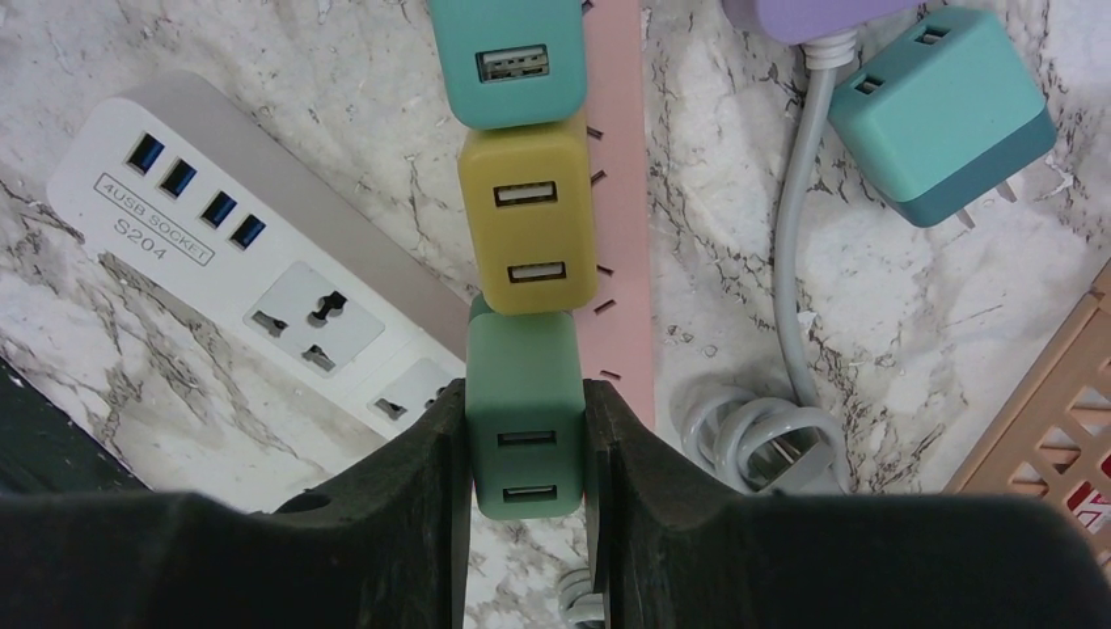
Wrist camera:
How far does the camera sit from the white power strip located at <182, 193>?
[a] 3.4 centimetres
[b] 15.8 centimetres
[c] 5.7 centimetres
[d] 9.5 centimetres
[b] 15.8 centimetres
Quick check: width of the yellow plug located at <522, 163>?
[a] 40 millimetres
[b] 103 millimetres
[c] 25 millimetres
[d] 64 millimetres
[c] 25 millimetres
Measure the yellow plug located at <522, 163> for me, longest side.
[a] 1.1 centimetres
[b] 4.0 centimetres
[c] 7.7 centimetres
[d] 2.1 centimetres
[b] 4.0 centimetres
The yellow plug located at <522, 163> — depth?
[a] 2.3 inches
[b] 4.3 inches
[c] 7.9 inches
[b] 4.3 inches
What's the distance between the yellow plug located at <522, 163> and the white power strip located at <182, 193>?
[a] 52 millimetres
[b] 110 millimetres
[b] 110 millimetres
